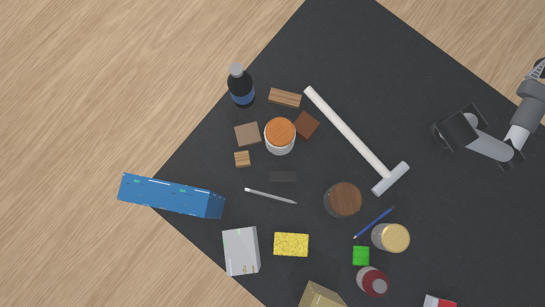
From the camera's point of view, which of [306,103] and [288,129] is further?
[306,103]

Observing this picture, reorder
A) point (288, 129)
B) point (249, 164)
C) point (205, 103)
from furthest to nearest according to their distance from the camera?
point (205, 103) → point (249, 164) → point (288, 129)

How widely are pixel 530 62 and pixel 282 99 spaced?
147.5 cm

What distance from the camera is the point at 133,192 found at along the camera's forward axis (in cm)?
89.4

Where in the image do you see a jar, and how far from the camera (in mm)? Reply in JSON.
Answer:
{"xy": [342, 199], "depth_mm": 1043}

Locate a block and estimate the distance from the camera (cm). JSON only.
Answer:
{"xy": [284, 98], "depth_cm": 116.9}

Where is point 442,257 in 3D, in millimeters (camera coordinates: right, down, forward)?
(431, 263, 1129)

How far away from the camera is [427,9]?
2.082 metres

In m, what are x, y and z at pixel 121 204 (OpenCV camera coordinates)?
(-0.665, 0.224, 1.963)

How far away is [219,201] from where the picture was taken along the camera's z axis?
3.477 feet

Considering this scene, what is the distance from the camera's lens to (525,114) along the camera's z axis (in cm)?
106.4

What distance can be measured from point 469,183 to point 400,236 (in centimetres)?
28.0

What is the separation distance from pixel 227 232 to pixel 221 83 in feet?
3.854

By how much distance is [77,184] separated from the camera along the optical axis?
197.8 cm

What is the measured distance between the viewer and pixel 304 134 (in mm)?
1125

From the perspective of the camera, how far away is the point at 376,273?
1.023 meters

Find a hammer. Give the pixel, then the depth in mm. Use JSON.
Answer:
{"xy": [359, 145], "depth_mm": 1148}

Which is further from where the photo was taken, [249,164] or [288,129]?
[249,164]

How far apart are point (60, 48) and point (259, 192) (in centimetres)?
145.4

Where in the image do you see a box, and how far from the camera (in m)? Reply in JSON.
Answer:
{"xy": [171, 196], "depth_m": 0.892}

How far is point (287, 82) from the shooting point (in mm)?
1202
